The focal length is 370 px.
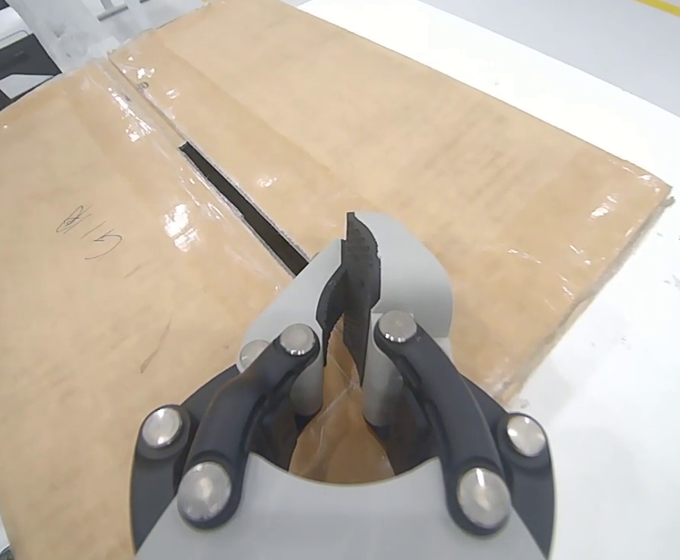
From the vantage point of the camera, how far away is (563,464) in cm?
23.1

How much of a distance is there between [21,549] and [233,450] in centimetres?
9.3

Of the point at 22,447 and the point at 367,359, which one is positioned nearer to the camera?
the point at 367,359

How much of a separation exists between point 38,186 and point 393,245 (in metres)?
0.183

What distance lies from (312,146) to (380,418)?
0.380 ft

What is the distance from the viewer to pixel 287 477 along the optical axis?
64 millimetres

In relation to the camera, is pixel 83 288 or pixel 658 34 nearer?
pixel 83 288

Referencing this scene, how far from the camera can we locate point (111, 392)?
0.395 ft

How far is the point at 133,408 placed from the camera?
0.382 ft

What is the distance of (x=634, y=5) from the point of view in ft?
4.559

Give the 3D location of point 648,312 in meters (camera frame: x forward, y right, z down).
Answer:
(0.262, 0.232, 0.027)

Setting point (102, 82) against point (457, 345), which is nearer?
point (457, 345)

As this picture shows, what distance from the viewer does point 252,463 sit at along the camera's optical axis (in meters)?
0.066

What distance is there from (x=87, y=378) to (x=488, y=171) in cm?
16.1

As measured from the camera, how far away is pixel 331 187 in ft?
0.480

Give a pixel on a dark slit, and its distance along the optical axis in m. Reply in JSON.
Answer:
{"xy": [237, 198], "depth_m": 0.152}

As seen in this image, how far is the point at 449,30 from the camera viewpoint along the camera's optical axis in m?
0.462

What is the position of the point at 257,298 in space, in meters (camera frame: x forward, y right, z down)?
(0.129, -0.029, 0.007)
